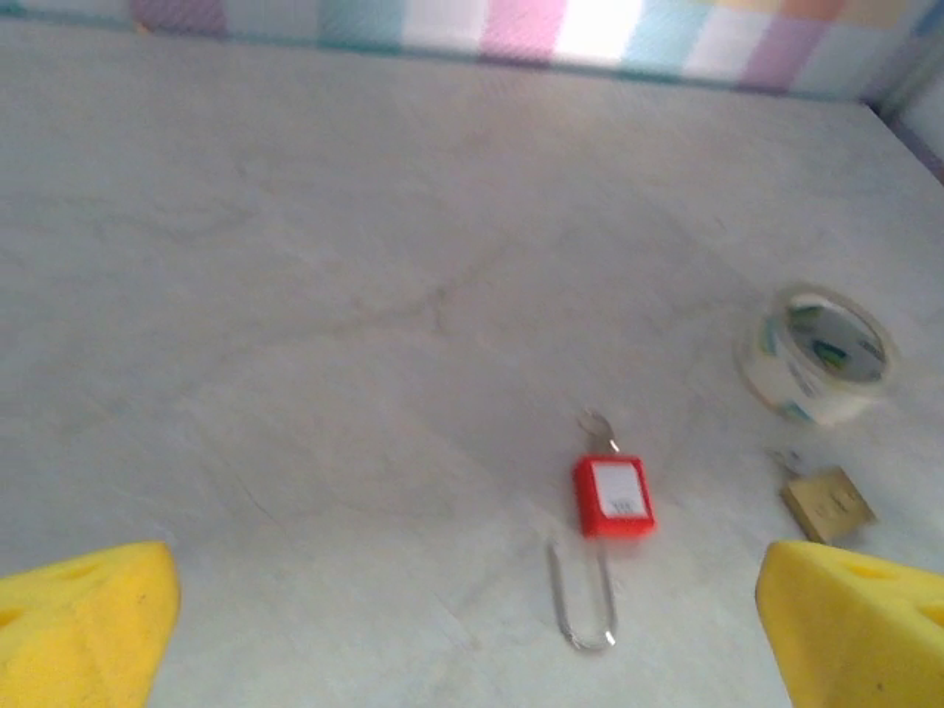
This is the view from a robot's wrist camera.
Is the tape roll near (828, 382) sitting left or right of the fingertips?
right

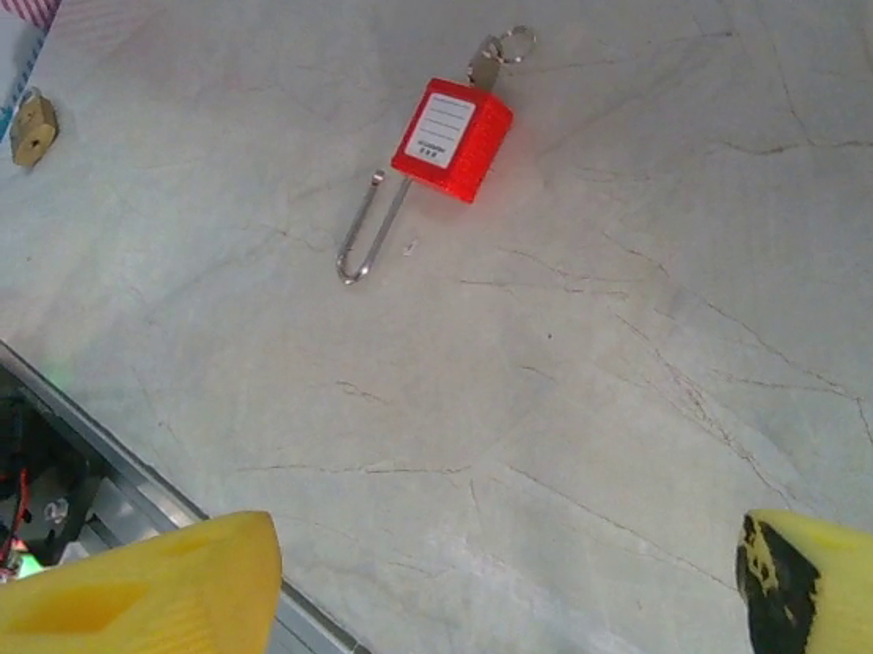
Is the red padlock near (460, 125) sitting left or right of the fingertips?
left

